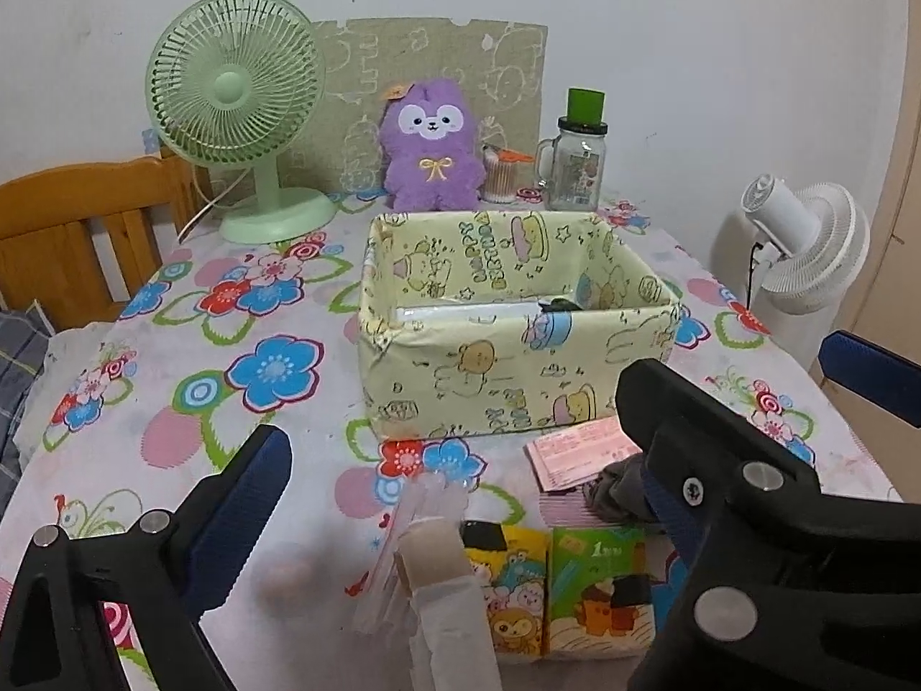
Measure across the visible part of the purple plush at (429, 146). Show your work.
Physical size ≈ 13.3 cm
Edges: (383, 153), (476, 141)
Size in the image = sqrt((476 - 383)^2 + (153 - 141)^2) = 94 px
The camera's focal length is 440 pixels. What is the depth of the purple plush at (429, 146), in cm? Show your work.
Distance = focal length * physical size / size in the image = 440 * 13.3 / 94 = 62.3 cm
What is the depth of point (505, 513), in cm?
24.0
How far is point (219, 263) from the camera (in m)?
0.486
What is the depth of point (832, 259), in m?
0.581
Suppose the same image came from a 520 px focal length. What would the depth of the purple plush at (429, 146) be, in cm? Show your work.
Distance = focal length * physical size / size in the image = 520 * 13.3 / 94 = 73.6 cm
